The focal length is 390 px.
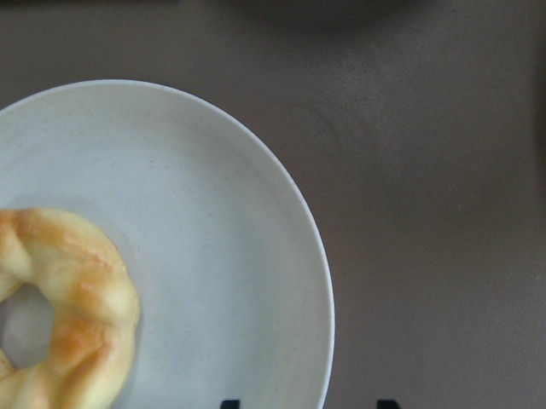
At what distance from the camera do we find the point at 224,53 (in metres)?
0.204

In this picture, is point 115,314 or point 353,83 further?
point 353,83

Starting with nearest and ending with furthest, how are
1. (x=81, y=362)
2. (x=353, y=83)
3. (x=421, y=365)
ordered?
(x=81, y=362)
(x=421, y=365)
(x=353, y=83)

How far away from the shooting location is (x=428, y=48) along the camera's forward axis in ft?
0.636

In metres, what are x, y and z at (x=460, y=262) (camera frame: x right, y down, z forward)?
(0.083, 0.027, 0.176)

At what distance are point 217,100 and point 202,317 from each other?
10.6cm

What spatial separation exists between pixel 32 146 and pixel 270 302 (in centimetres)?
13.3

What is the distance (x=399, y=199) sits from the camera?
0.601 feet

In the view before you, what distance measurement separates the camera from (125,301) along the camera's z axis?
0.160 metres

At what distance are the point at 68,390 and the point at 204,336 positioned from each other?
0.055 m

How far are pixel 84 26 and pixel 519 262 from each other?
0.815 ft

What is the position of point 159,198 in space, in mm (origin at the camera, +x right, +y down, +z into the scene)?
(-55, -2, 187)

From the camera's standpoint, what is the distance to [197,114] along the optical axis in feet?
0.574

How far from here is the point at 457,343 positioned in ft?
0.559

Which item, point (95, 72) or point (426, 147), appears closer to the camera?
point (426, 147)

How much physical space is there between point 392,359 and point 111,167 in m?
0.156

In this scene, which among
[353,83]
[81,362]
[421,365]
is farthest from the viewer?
[353,83]

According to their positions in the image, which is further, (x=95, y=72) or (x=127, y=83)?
(x=95, y=72)

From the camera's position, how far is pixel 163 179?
0.616 feet

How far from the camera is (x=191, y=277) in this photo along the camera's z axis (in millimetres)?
181

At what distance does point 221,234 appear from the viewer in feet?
0.593

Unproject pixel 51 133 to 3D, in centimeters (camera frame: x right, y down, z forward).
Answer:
(-10.5, -3.3, 18.5)

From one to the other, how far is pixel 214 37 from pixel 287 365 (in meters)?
0.164
